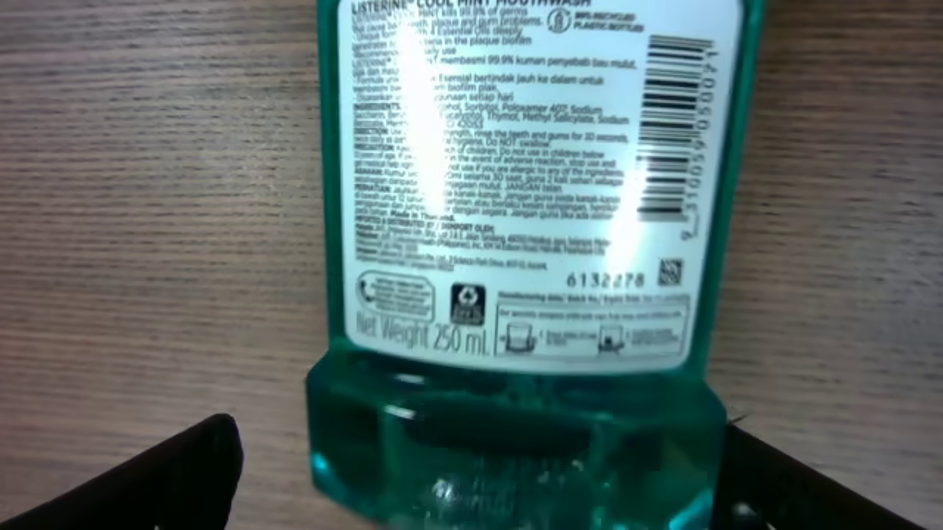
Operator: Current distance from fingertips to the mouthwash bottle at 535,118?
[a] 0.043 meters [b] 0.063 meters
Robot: b
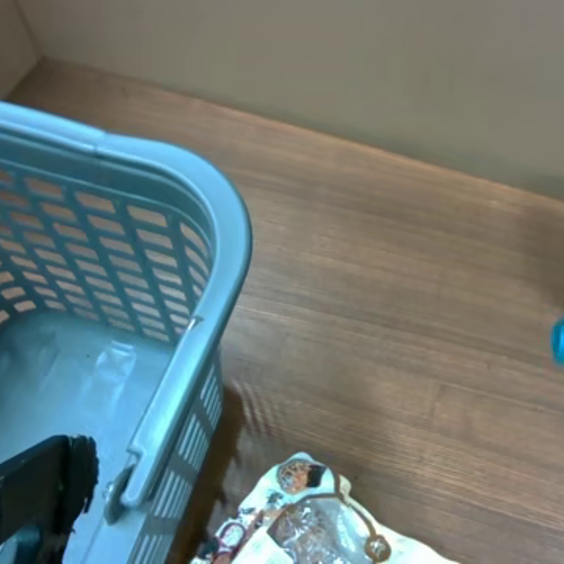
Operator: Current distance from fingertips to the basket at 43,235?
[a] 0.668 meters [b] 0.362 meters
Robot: b
